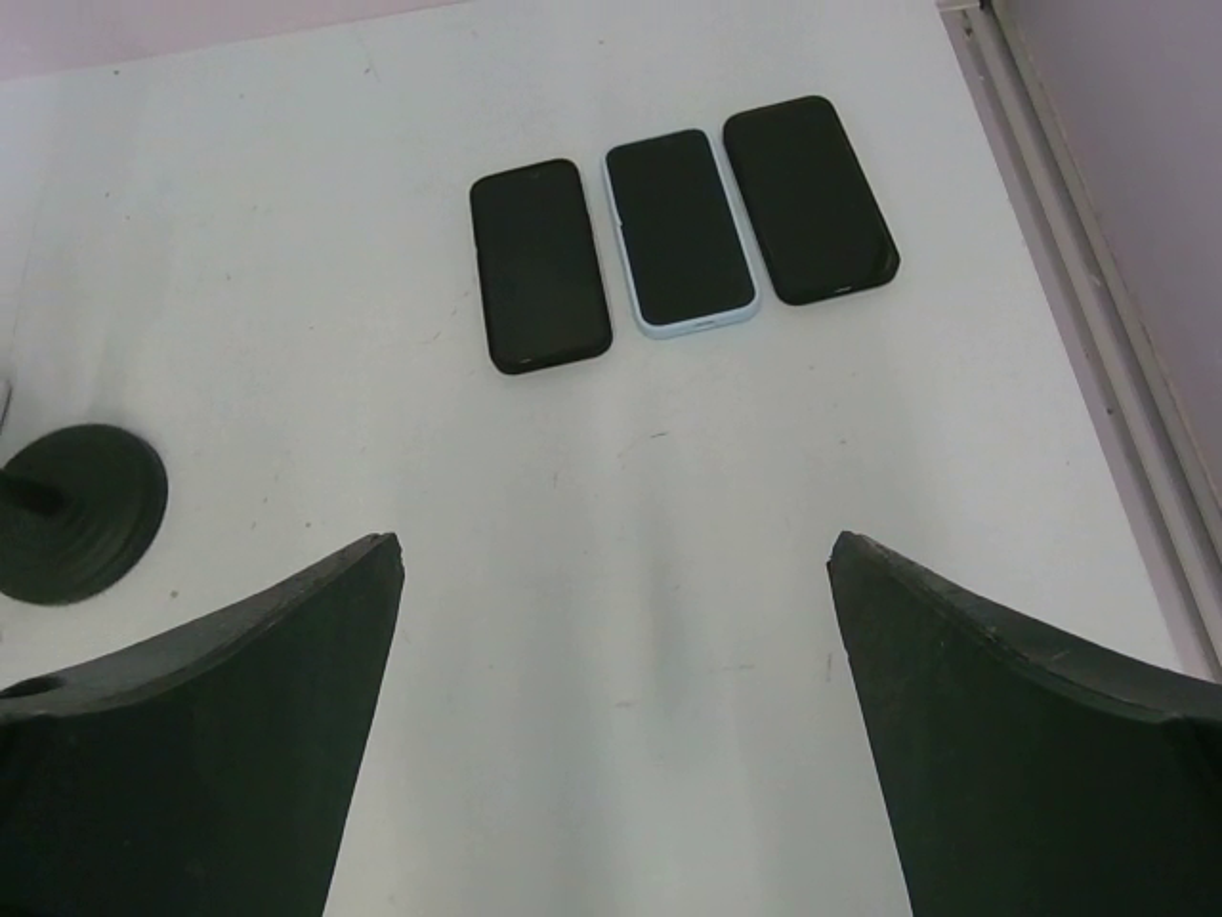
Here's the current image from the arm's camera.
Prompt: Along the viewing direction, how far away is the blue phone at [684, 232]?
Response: 46.2 centimeters

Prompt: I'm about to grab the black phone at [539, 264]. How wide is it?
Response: 7.5 centimeters

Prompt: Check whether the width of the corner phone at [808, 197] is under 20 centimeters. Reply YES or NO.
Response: YES

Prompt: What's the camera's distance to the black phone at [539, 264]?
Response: 46.8 centimeters

